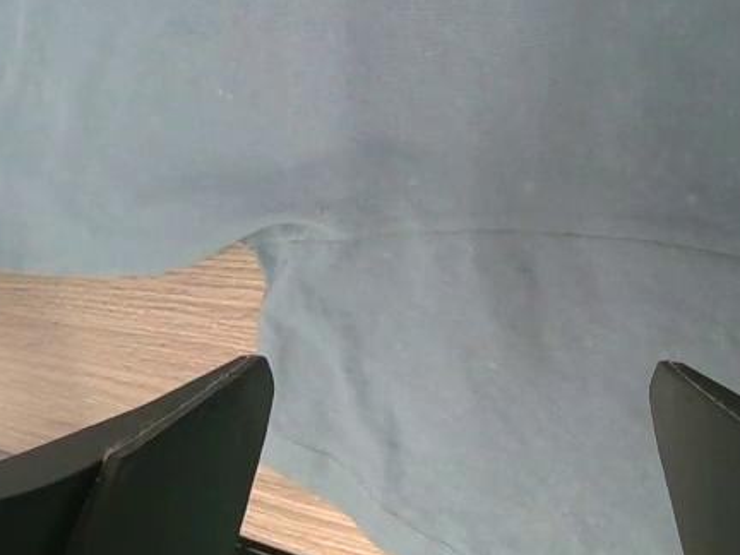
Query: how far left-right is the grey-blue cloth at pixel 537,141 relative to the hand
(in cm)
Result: right 2.4 cm
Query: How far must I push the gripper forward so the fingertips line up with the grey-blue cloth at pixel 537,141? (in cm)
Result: 9.3 cm
